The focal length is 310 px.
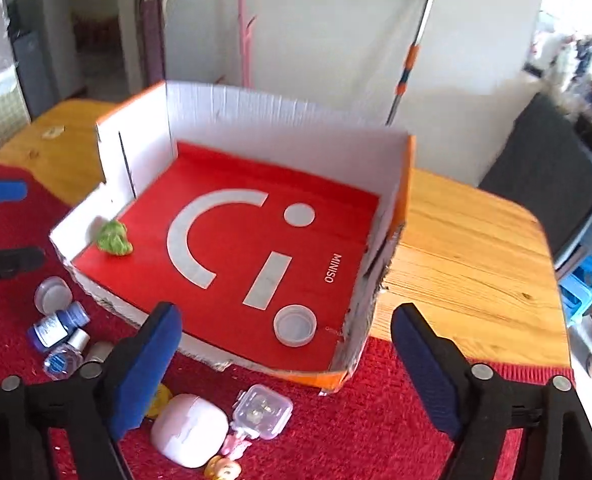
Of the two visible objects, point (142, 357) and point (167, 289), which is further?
point (167, 289)

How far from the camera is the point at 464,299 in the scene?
0.28 meters

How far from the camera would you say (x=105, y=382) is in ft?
0.22

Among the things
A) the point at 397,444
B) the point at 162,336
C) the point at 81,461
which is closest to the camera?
the point at 81,461

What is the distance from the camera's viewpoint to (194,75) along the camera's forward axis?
45.16 inches

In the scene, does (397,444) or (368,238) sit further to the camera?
(368,238)

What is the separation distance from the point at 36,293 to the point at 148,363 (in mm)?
251

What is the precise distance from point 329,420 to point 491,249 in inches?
10.85

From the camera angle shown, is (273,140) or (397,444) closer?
(397,444)

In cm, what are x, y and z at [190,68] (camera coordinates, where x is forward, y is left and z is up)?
(112.5, 44.7, 73.1)

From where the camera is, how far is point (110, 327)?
223 mm

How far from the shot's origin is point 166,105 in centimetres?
29.6

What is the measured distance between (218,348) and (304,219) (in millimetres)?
153

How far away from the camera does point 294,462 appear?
0.18 m

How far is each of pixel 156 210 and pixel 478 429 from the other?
0.32m

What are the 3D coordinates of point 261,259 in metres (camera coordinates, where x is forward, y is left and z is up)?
(0.282, 0.032, -0.018)

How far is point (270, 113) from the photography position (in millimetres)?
279

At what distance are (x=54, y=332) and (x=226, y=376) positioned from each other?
150 millimetres

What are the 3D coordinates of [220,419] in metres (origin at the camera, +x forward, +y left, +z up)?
(0.175, 0.048, -0.118)

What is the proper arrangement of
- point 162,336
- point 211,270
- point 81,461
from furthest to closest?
1. point 211,270
2. point 162,336
3. point 81,461

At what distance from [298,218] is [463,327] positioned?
199mm

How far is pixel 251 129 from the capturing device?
299mm

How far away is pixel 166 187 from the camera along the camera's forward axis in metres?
0.33
